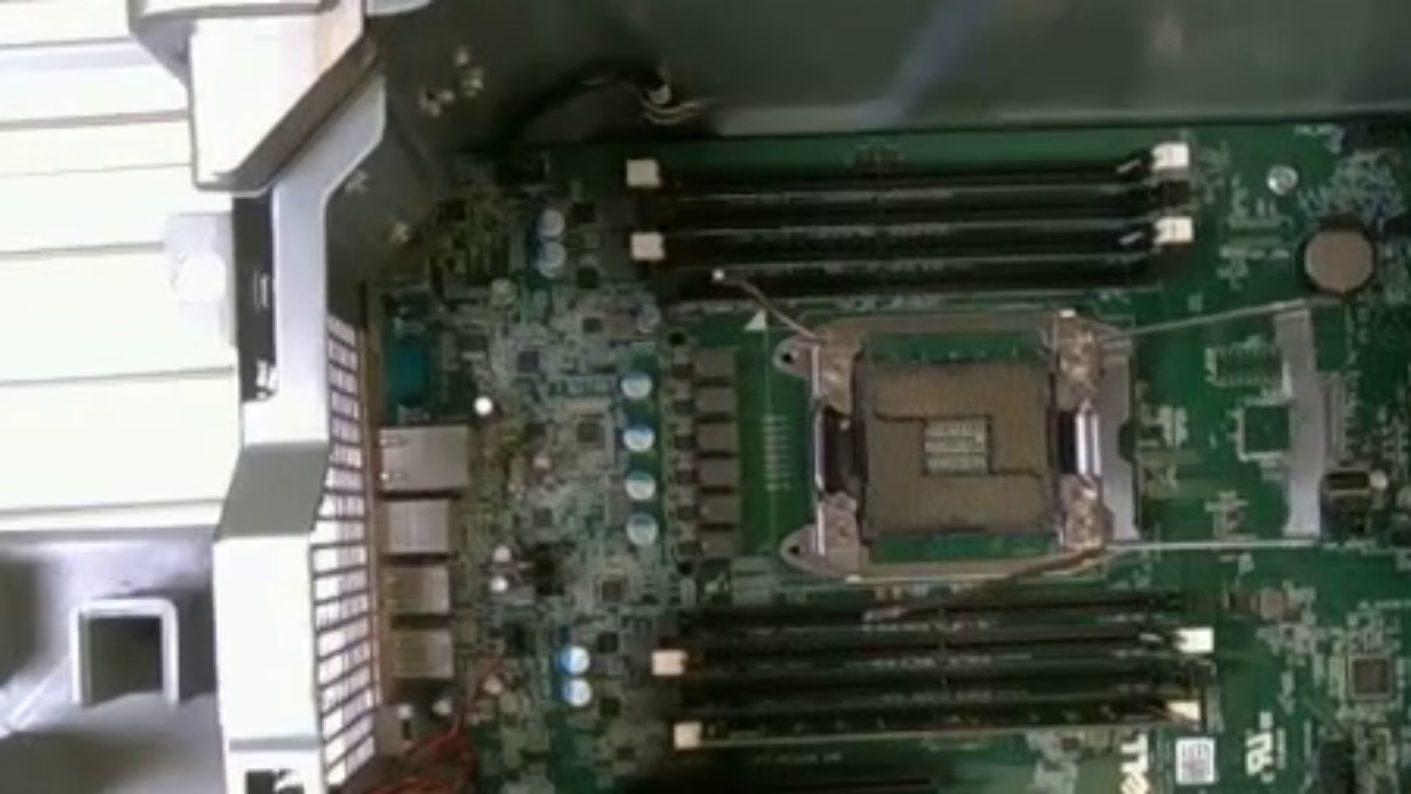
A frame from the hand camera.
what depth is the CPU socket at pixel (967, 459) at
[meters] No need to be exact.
0.36 m
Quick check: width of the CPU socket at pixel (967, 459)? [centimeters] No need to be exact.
9 cm
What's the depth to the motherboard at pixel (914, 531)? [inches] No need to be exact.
14 in
